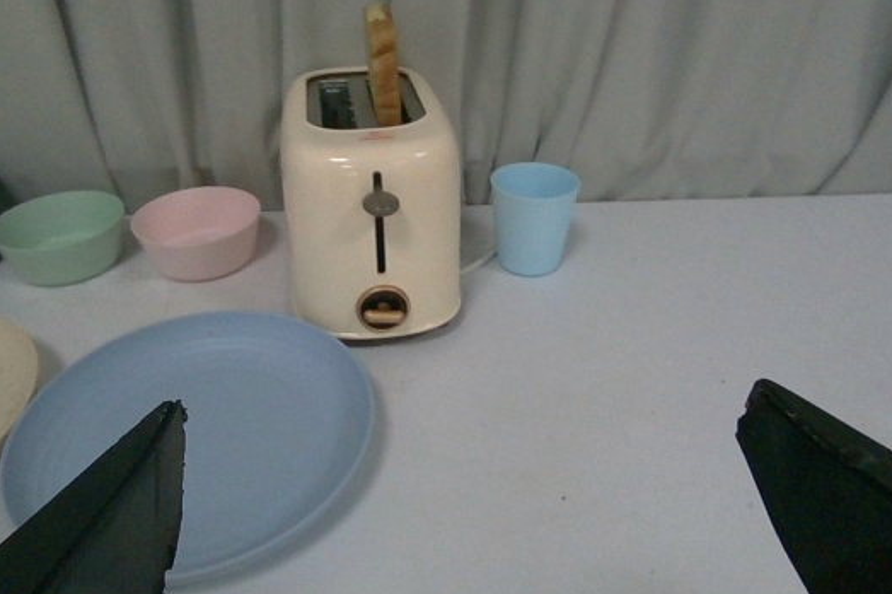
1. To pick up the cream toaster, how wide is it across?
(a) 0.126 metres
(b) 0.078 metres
(a)
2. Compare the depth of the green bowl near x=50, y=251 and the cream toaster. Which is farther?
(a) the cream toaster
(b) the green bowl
(b)
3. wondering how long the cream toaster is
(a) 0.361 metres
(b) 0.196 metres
(b)
